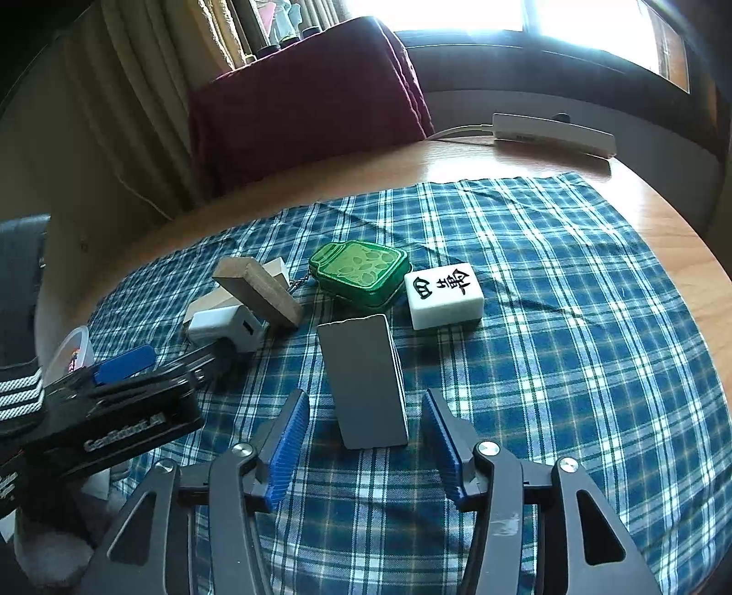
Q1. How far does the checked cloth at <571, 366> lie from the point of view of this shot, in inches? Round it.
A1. Around 5 inches

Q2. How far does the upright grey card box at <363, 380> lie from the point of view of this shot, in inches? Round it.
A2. Around 4 inches

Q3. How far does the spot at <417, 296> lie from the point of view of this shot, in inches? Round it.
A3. Around 6 inches

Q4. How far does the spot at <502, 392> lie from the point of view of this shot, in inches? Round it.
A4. Around 5 inches

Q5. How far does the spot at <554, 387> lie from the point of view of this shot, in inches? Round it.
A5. Around 4 inches

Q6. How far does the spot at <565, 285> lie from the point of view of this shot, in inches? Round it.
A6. Around 6 inches

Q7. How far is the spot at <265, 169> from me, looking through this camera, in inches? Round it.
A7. Around 18 inches

